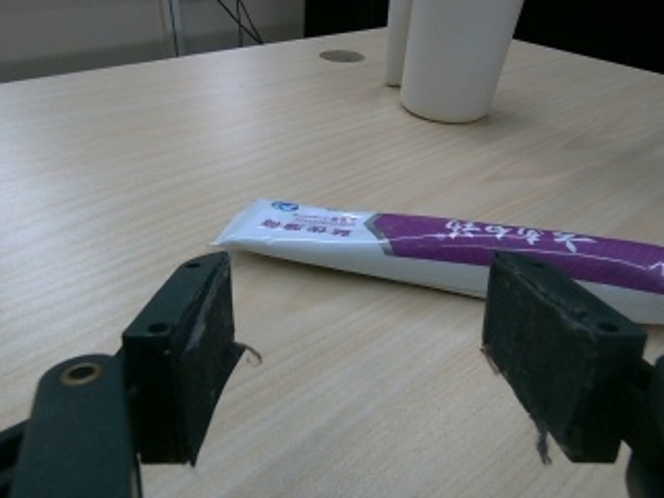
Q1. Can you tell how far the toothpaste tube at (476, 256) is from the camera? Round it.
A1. The range from the camera to the toothpaste tube at (476, 256) is 17 centimeters.

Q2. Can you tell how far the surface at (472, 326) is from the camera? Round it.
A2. The range from the camera to the surface at (472, 326) is 17 centimeters.

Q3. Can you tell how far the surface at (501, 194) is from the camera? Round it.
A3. The range from the camera to the surface at (501, 194) is 26 centimeters.

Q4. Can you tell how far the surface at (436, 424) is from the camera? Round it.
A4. The range from the camera to the surface at (436, 424) is 14 centimeters.

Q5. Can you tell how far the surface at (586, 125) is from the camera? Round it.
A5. The range from the camera to the surface at (586, 125) is 35 centimeters.

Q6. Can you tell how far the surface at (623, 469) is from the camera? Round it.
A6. The range from the camera to the surface at (623, 469) is 12 centimeters.

